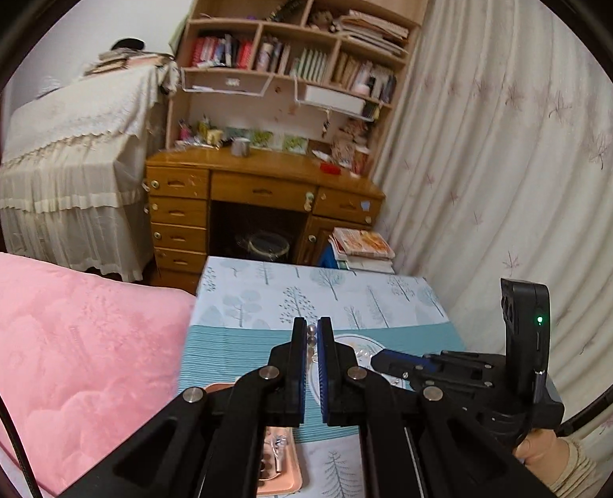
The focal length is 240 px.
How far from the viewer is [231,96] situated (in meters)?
1.239

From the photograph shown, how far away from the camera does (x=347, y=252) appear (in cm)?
97.5

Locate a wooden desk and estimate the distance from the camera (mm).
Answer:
(265, 169), 1061 mm

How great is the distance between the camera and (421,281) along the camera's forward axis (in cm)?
72.8

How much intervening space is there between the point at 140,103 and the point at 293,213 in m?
1.013

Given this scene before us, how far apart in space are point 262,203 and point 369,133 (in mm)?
817

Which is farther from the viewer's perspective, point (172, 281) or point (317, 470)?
point (172, 281)

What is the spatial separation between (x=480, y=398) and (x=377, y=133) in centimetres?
144.3

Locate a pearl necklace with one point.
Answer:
(311, 336)

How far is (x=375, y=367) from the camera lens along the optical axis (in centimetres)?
20.0

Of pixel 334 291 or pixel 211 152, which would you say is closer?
pixel 334 291

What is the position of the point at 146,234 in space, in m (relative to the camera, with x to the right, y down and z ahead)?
(-0.924, -0.098, 1.193)

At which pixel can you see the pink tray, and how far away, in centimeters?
(292,472), 24.3 centimeters

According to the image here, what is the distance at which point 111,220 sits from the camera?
92.1 centimetres

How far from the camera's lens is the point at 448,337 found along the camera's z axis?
1.784 ft

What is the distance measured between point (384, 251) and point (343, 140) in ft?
2.543

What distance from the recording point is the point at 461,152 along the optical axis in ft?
2.283

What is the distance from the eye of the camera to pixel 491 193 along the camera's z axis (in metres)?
0.572

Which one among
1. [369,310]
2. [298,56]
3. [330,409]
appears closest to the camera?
[330,409]

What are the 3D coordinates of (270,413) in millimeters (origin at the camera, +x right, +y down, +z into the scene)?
(-11, 51, 62)
